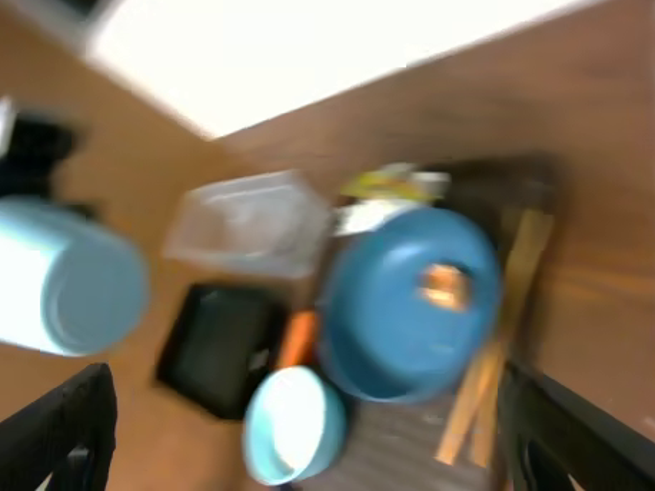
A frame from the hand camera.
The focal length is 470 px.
**Question:** What is the distance that the fingertips are from the blue plate at [398, 345]?
[a] 117mm [b] 221mm [c] 783mm [d] 416mm
**Answer:** d

